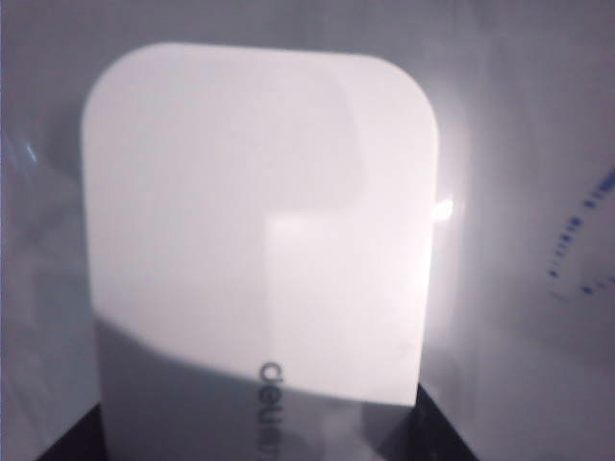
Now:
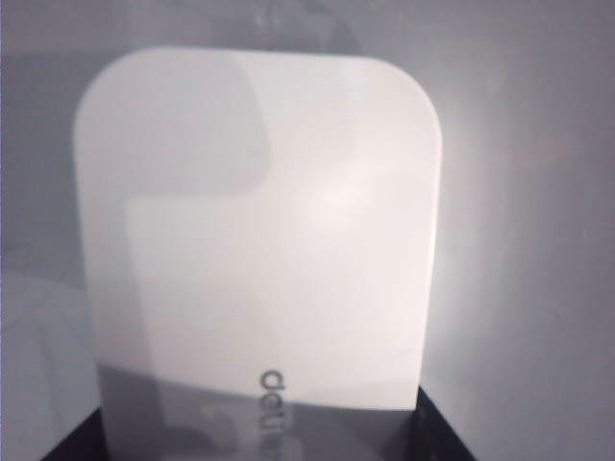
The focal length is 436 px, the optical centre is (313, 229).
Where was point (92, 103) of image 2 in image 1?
moved
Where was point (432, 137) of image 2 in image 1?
moved
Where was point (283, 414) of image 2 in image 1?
moved
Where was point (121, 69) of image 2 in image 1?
moved
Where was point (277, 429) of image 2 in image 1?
moved
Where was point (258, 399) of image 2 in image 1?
moved
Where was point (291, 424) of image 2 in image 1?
moved
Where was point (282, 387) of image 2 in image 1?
moved
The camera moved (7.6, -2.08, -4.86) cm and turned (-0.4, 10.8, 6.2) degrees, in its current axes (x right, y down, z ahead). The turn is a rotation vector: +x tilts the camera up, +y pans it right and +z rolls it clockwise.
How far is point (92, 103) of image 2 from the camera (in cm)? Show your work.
Match in image 1: it moved, so can't triangulate
Estimated depth ≈ 7.3 cm
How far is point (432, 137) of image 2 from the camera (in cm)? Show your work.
Match in image 1: it moved, so can't triangulate
Estimated depth ≈ 8.1 cm
